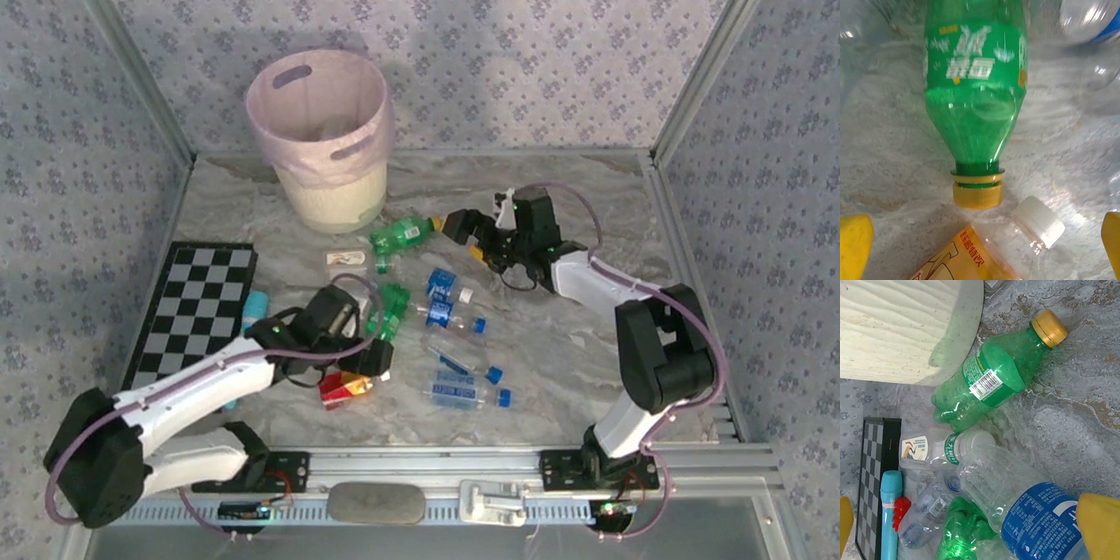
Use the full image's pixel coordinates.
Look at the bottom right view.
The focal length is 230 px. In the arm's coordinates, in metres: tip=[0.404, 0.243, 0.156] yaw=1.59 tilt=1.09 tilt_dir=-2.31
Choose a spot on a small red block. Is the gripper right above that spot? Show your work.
Small red block: at (899, 510)
Where the gripper would land: (1111, 486)
Offset right in the image ≈ -0.384 m
Offset up in the image ≈ -0.062 m
Image right, in the arm's axes = (cos(yaw), sin(yaw)) = (cos(1.59), sin(1.59)) = (-0.019, 1.000)
Image up, in the arm's axes = (-sin(yaw), cos(yaw)) = (-1.000, -0.019)
Move = offset right · image right + offset up · image up = -0.384 · (-0.019, 1.000) + (-0.062) · (-1.000, -0.019) = (0.069, -0.383) m
New position = tip + move = (0.404, 0.243) + (0.069, -0.383) = (0.473, -0.140) m
Distance to move = √(0.069² + (-0.383)²) = 0.389 m
Lined up (within 0.02 m)? 0.389 ≥ 0.02, so no
